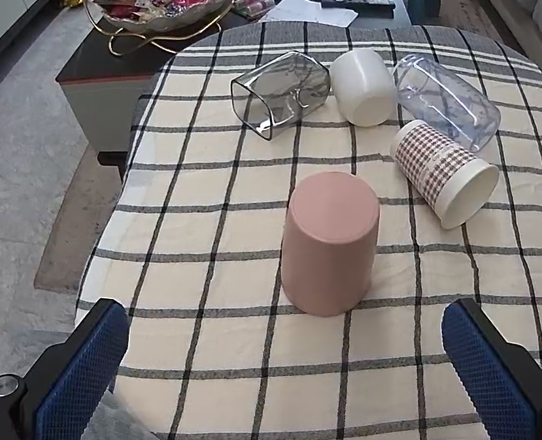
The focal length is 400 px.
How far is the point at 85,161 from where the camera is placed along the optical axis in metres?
1.109

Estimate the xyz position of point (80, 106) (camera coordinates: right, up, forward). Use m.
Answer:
(-0.389, 0.224, 0.725)

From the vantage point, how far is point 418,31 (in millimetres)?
532

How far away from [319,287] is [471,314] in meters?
0.189

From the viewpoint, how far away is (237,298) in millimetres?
333

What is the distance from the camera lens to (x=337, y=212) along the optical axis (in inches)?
9.85

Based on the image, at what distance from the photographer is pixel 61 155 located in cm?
113.8

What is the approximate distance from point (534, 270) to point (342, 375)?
211 mm

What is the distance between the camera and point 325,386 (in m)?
0.289

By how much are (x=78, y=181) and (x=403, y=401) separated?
1060 millimetres

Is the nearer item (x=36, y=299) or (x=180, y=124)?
(x=180, y=124)

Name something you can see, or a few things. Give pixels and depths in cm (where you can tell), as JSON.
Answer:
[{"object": "clear plastic cup", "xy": [447, 100]}, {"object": "white cup", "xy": [362, 87], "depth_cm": 38.9}, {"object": "pink cup", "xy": [331, 243], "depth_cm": 24.0}, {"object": "smoky square glass", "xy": [282, 93]}, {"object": "patterned paper cup", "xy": [445, 172], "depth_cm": 32.2}, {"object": "checked tablecloth", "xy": [225, 356], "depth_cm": 30.7}]

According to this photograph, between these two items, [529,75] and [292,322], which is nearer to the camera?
[292,322]

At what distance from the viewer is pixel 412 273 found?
1.099 ft

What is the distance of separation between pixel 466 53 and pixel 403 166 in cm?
28.0

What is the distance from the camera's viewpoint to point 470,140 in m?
0.376

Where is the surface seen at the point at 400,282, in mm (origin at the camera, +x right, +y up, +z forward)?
(111, -55, 332)

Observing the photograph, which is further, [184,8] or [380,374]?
[184,8]
